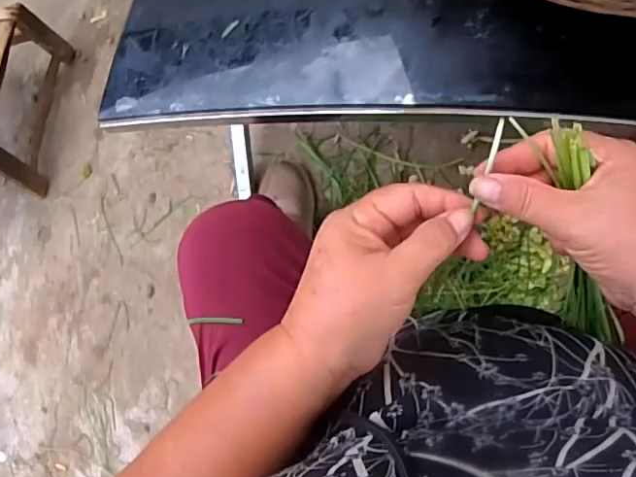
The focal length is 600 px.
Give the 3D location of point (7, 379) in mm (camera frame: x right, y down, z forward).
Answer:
(-743, 303, 1243)

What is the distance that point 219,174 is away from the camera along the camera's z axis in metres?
1.123

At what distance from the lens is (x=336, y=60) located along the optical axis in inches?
23.88

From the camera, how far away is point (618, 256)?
26.1cm

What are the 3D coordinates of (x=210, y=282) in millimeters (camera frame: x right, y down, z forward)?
(-101, 40, 556)

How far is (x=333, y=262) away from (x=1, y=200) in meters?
1.269

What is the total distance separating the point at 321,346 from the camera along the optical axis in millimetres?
301

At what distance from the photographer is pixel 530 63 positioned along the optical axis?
1.801 ft

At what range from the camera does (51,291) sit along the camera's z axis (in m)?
1.248

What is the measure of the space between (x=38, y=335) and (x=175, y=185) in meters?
0.467

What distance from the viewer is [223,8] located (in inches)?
26.18

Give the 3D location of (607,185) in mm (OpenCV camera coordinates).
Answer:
(140, -29, 267)

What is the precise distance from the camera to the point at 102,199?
48.88 inches

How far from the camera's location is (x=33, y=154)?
130.5 cm
